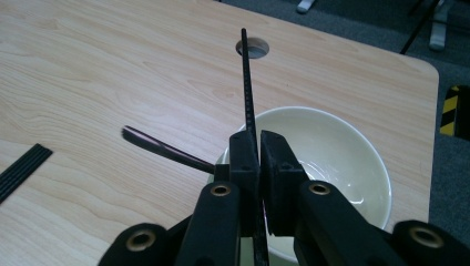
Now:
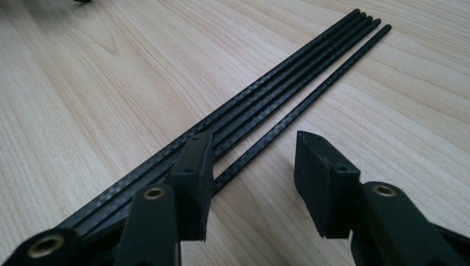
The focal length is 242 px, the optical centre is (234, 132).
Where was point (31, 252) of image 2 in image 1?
on the gripper
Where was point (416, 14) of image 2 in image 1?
[74, 137]
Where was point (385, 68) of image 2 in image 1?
[45, 178]
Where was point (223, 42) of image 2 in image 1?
out of view
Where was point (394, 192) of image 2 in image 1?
on the gripper
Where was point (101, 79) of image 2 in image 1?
out of view
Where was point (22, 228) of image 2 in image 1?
out of view
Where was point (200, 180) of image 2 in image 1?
on the gripper
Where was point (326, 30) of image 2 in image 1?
[15, 162]
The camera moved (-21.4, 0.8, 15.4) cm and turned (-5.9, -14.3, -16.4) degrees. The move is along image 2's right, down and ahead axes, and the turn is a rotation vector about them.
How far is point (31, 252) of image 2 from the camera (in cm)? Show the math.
Match in image 1: it moves with the camera, so can't triangulate
Depth ≈ 5.1 cm
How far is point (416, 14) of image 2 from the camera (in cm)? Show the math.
Match in image 1: (74, 137)
Lens distortion: small
With the camera's turn undone = (74, 137) rotated by (5.9, 14.3, 16.4) degrees = (156, 80)
Shift in x = 156 - 416 = -260 px
Pixels from centre = 156 - 234 = -78 px
Depth = (focal length · move right - pixels from centre · move ahead) / shift = (242 · (-21.4) - (-78) · 15.4) / (-260) = (-5178.8 - (-1201.2)) / (-260) = -3977.6 / (-260) = 15.3 cm
